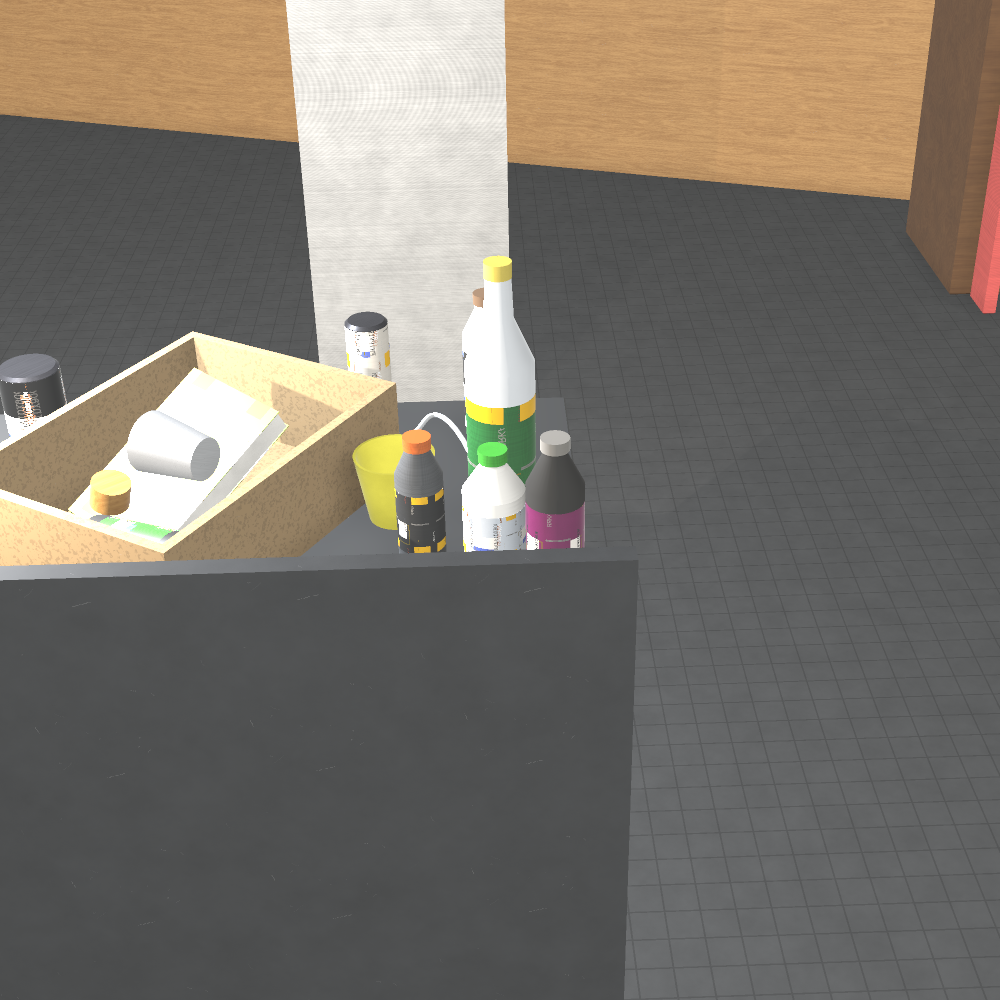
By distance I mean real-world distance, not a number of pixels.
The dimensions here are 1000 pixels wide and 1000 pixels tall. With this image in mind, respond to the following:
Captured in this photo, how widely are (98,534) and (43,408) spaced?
39.2cm

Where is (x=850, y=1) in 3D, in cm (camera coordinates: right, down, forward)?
(100.4, -142.8, 427.9)

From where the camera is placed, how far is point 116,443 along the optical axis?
175.0cm

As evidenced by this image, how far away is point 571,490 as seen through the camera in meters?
1.481

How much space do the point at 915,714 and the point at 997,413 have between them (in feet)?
3.682

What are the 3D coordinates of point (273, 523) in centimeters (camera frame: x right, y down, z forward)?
(-23.7, 2.5, 156.3)

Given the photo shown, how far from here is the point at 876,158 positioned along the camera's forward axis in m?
4.479

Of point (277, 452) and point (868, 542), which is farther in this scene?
point (868, 542)

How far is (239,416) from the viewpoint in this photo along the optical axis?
1646 mm

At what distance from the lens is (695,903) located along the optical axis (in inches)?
83.82

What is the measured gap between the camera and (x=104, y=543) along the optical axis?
1.455 m

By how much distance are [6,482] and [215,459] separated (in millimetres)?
229

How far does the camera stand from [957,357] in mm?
3596

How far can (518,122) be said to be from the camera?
480.0cm

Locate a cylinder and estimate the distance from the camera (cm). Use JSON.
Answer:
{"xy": [110, 492], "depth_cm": 154.6}

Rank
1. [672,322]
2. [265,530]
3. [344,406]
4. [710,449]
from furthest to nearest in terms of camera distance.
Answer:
[672,322], [710,449], [344,406], [265,530]

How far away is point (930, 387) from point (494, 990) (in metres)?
2.393

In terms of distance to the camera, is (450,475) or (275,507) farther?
(450,475)
